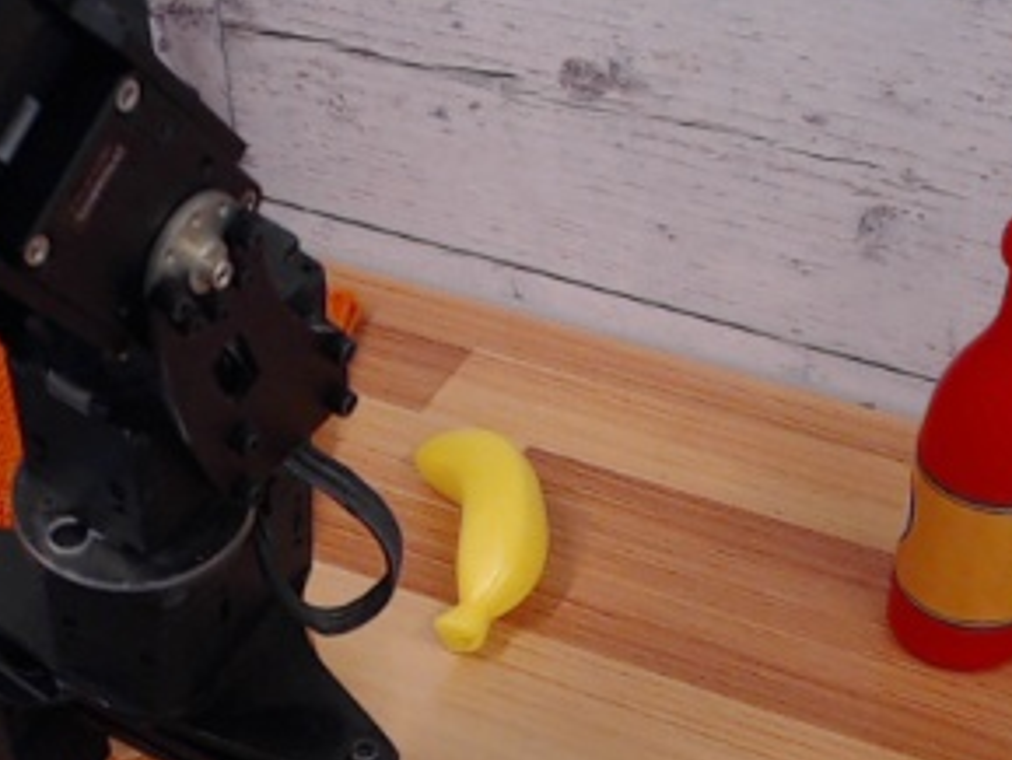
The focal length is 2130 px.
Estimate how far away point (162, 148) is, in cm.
27.1
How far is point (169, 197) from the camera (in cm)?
27.8
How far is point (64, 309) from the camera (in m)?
0.27
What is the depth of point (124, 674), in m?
0.37
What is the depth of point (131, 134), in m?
0.26
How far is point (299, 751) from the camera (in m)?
0.37
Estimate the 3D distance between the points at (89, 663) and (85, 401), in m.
0.07
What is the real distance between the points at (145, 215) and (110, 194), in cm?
0.9
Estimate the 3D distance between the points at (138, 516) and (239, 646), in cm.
6.0
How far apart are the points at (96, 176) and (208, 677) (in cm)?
13.0
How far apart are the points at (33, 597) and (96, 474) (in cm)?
6.9
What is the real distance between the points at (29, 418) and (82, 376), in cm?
1.6
